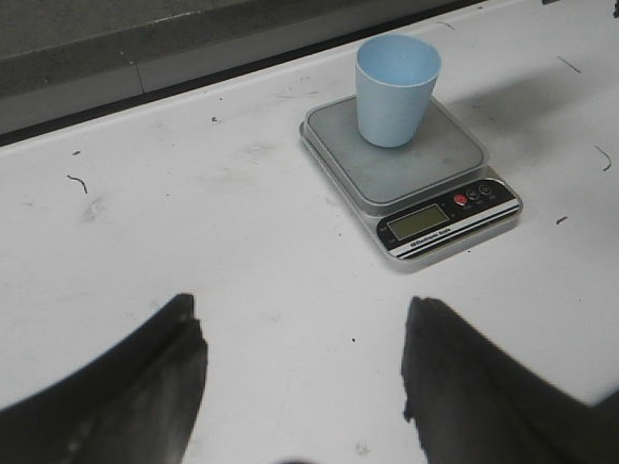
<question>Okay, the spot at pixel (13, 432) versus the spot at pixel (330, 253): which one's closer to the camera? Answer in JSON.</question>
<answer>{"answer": "spot at pixel (13, 432)"}</answer>
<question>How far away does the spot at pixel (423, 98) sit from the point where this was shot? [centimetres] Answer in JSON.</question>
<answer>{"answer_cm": 44.8}</answer>
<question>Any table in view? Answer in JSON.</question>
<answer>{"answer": true}</answer>
